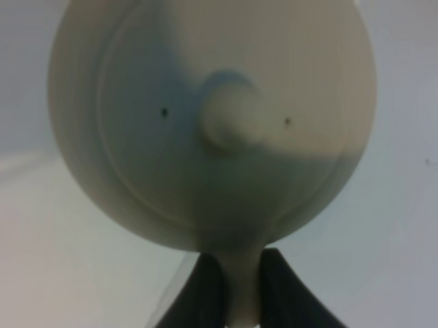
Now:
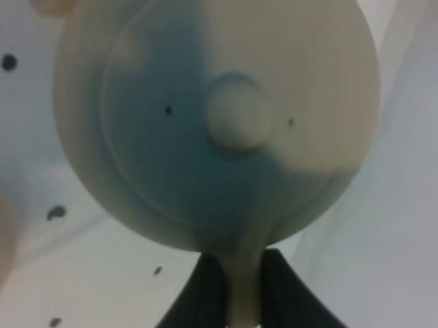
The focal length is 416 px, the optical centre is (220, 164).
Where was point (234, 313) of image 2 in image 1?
moved
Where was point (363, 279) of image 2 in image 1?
hidden
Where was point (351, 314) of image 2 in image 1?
hidden
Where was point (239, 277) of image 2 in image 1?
moved
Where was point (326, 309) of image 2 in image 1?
on the gripper
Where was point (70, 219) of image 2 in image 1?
out of view
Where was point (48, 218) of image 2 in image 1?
out of view
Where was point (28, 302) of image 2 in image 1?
out of view
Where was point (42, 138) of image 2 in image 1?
out of view
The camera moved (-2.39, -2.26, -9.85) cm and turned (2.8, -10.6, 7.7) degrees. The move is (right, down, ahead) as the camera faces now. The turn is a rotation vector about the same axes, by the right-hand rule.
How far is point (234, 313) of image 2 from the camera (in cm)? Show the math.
Match in image 1: it moved, so can't triangulate
Estimated depth ≈ 10.5 cm
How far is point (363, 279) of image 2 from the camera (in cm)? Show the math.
Match in image 1: hidden, so can't triangulate
Estimated depth ≈ 42.8 cm
